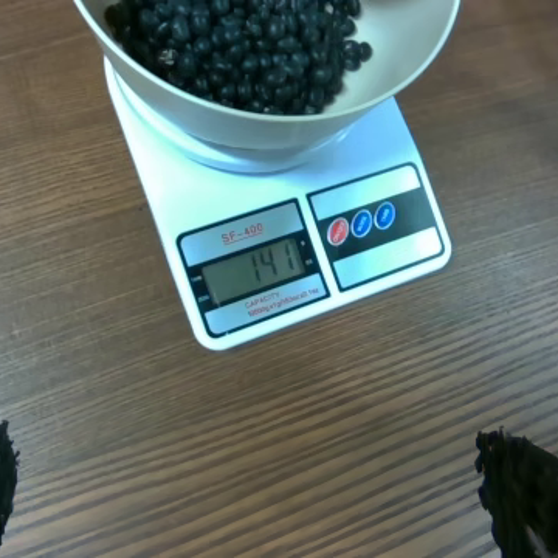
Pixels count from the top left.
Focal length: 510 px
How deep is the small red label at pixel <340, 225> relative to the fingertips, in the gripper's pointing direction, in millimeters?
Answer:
About 186 mm.
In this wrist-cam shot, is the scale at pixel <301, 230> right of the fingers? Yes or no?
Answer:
Yes.
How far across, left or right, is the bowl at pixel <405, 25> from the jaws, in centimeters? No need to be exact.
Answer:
7 cm right, approximately.
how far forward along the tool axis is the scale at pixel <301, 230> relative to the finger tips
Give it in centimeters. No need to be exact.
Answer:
Estimated 18 cm.
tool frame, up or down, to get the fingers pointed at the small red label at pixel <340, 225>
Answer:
Shift down.
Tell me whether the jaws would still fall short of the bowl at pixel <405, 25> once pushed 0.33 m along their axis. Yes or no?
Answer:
No.
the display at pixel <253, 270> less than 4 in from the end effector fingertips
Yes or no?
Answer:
No.
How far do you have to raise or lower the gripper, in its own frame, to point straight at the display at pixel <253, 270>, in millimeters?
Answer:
You'd move 38 mm down.
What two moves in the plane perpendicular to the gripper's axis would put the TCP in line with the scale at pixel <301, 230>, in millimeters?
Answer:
It's 22 mm right and 22 mm down in the gripper's frame.
